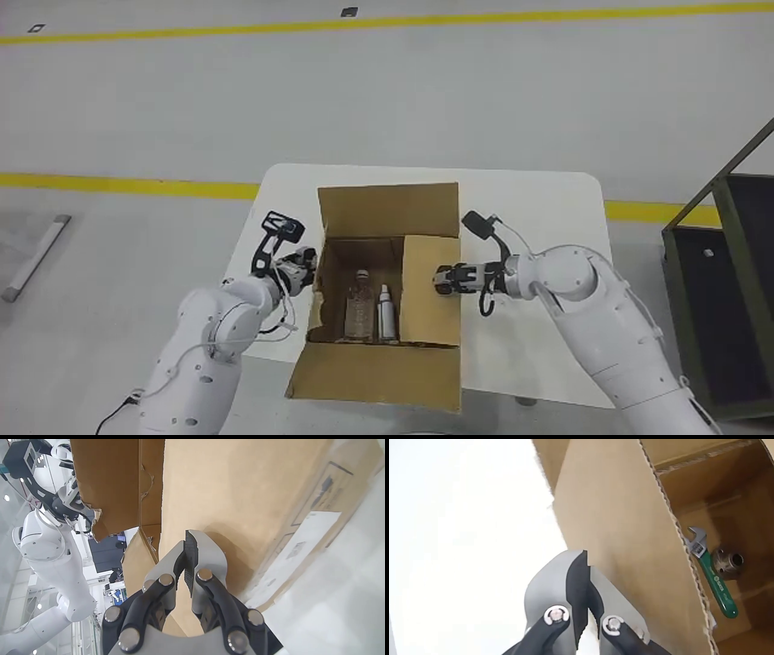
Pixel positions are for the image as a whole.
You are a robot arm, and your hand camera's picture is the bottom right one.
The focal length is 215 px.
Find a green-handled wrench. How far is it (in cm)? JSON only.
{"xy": [714, 581], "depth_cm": 32.6}
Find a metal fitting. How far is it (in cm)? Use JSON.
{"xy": [727, 560], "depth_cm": 31.1}
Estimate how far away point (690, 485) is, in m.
0.262
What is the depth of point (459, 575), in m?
0.345
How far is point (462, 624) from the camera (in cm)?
33.7
